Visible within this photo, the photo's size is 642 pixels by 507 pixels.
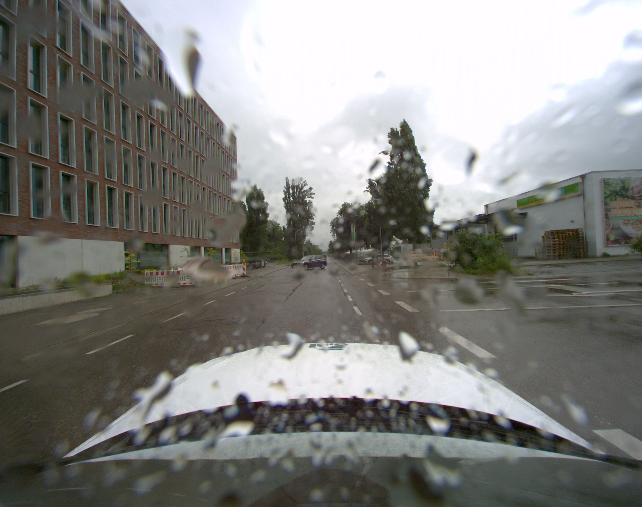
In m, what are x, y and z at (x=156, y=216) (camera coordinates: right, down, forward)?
(-15.08, -3.16, 21.44)

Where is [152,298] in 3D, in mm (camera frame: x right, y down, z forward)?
(-7203, 1935, 10029)

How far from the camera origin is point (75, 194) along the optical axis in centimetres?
1472

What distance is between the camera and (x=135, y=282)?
14342mm

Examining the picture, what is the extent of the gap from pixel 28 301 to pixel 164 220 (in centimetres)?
1516

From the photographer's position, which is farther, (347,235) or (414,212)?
(347,235)

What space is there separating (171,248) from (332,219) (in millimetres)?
31930

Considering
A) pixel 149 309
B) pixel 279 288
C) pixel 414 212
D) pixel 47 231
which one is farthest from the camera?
pixel 414 212

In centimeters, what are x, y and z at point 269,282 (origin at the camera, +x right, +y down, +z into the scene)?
(-310, 166, 1320)

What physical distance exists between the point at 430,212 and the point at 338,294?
17.6m

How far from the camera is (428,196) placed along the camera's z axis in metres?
22.0

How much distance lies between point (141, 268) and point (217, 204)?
16881mm

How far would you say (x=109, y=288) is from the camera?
12045 mm

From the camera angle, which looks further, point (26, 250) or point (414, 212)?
point (414, 212)

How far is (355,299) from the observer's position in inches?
308

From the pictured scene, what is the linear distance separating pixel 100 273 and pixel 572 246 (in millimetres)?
37958

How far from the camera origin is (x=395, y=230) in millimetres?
24035

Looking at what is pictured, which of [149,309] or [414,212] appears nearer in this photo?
[149,309]

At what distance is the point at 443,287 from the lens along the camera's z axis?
33.2ft

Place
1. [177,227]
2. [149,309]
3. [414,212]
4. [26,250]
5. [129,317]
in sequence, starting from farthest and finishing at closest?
[177,227] > [414,212] > [26,250] > [149,309] > [129,317]

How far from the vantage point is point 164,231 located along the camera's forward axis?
2241 cm

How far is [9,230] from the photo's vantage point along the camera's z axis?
11.7 meters

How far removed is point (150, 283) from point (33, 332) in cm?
1041
